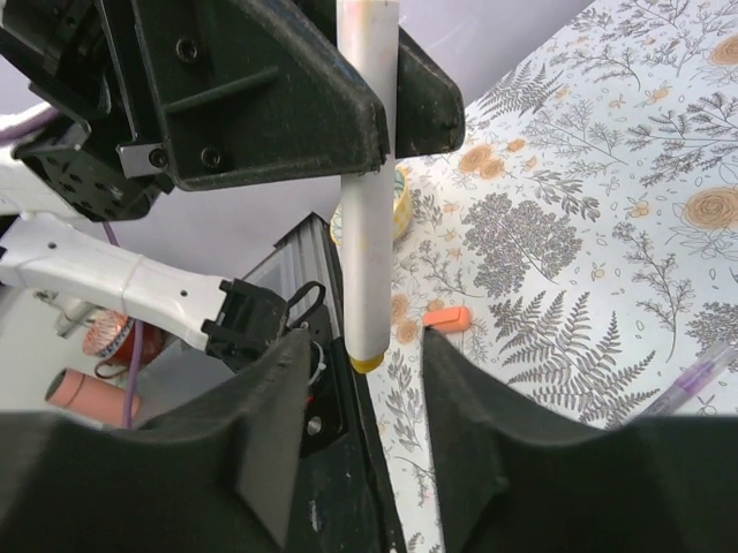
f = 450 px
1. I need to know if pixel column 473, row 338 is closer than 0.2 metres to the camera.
no
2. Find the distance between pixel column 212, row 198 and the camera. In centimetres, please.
71.4 centimetres
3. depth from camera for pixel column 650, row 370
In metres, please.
0.308 metres
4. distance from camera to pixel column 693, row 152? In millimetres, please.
377 millimetres
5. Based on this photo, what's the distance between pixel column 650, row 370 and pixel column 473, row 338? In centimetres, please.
14.8 centimetres
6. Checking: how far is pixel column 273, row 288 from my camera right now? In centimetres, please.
72.5 centimetres
